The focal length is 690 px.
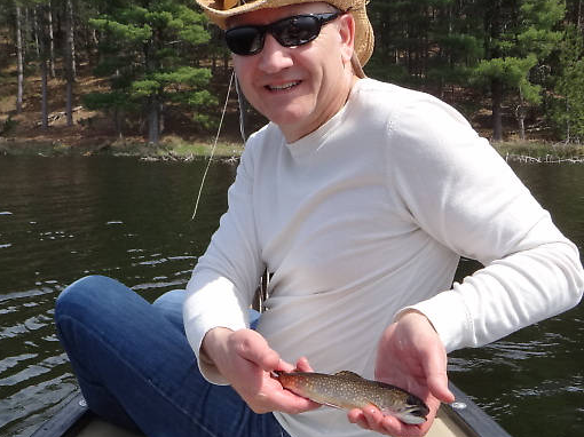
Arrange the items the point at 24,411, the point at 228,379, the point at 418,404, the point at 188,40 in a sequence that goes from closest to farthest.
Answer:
the point at 418,404 → the point at 228,379 → the point at 24,411 → the point at 188,40

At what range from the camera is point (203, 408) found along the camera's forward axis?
2084mm

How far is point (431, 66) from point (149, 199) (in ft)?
79.9

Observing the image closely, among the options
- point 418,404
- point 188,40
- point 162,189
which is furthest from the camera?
point 188,40

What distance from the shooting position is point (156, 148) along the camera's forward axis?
101 feet

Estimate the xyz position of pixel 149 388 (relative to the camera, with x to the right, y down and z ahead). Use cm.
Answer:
(-44, 53, 215)

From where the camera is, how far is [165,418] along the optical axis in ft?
7.11

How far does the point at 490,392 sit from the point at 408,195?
13.6 ft

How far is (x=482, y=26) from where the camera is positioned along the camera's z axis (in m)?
33.2

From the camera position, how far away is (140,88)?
3151 cm

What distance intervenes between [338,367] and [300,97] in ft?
2.53

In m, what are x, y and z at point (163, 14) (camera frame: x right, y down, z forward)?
(-5.75, -9.14, 30.89)

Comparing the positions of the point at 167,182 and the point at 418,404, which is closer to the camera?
the point at 418,404

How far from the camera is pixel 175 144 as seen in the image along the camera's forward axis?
1250 inches

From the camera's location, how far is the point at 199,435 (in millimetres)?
2095

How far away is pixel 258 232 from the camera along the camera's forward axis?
7.23ft

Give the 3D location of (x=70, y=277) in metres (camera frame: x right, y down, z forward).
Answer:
(-2.68, 0.71, 8.42)

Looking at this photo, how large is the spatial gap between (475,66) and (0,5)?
1014 inches

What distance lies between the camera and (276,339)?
206 cm

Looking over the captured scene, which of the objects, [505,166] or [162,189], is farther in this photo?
[162,189]

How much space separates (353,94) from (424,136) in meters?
0.37

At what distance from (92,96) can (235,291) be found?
3161cm

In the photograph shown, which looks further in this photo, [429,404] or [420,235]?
[420,235]
